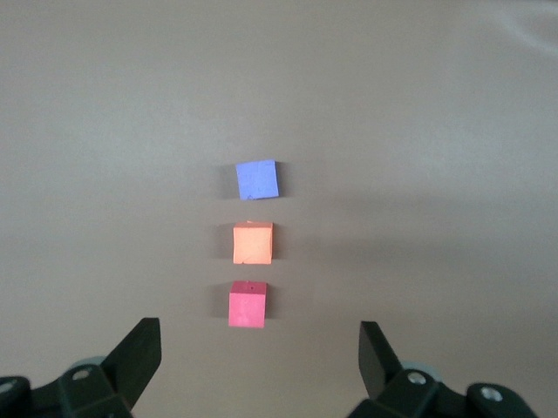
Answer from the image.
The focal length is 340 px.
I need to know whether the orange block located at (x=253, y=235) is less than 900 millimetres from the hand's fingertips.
Yes.

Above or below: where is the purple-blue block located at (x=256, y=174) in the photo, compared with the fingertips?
Above.

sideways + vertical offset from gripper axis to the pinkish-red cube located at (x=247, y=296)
Left: 48 millimetres, then down: 112 millimetres.

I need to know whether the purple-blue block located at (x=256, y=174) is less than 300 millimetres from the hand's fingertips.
No.

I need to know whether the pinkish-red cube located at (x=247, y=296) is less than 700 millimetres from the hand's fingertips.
Yes.

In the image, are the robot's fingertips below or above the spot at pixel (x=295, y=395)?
Above.

